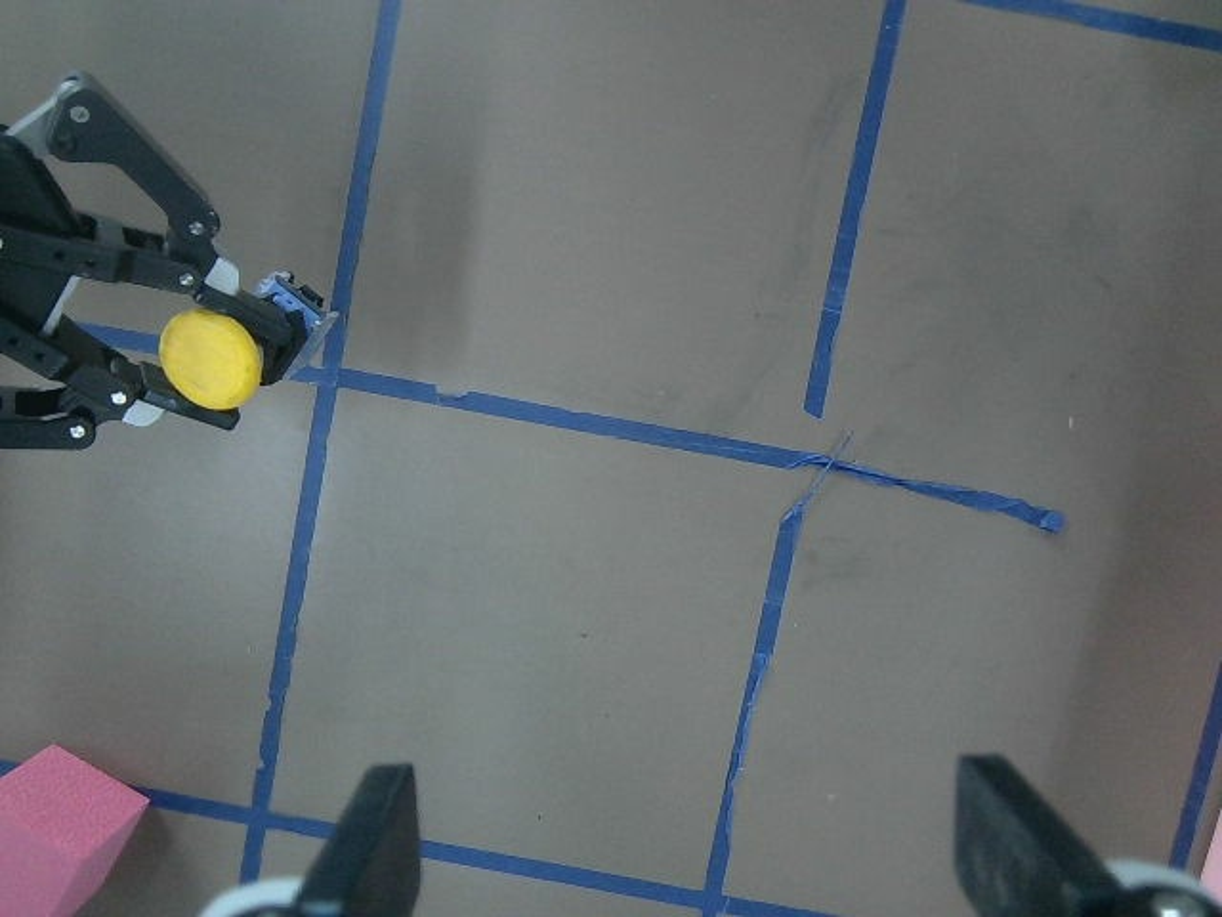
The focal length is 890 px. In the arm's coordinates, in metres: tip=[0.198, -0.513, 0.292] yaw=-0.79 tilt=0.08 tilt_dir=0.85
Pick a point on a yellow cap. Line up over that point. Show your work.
Yellow cap: pixel (210, 354)
Going straight down, the gripper lands at: (647, 564)
Offset right in the image: about -0.161 m
Offset up in the image: about 0.098 m
Image right, in the arm's axes = (cos(yaw), sin(yaw)) = (cos(-0.79), sin(-0.79)) = (0.704, -0.710)
Image up, in the arm's axes = (-sin(yaw), cos(yaw)) = (0.710, 0.704)
Move = offset right * image right + offset up * image up = -0.161 * (0.704, -0.710) + 0.098 * (0.710, 0.704) = (-0.044, 0.183) m
Goal = tip + move = (0.198, -0.513) + (-0.044, 0.183) = (0.154, -0.330) m
Length of the move = sqrt((-0.044)^2 + 0.183^2) = 0.188 m
Lined up before the move (within 0.02 m)? 0.188 >= 0.02, so no
